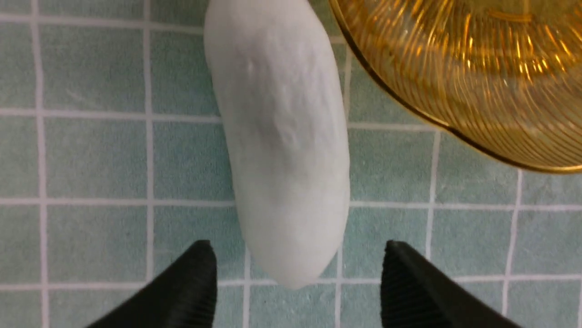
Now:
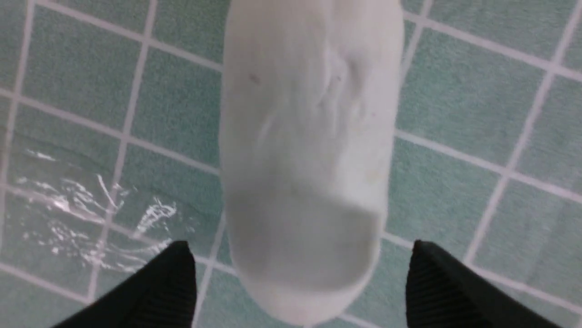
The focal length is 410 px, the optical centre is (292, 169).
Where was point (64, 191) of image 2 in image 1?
out of view
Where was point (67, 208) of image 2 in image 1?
out of view
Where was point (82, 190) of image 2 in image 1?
out of view
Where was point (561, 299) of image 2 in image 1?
out of view
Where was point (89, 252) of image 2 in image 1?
out of view
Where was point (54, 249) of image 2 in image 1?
out of view
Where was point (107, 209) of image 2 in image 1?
out of view
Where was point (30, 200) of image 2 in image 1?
out of view
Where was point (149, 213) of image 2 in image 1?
out of view
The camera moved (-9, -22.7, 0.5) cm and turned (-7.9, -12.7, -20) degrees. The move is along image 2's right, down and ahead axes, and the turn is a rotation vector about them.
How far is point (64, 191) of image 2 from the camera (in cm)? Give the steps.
Match in image 1: out of view, so can't triangulate
Depth by eye ≈ 17.8 cm
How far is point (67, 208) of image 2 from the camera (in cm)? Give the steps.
Match in image 1: out of view, so can't triangulate
Depth by eye ≈ 17.9 cm
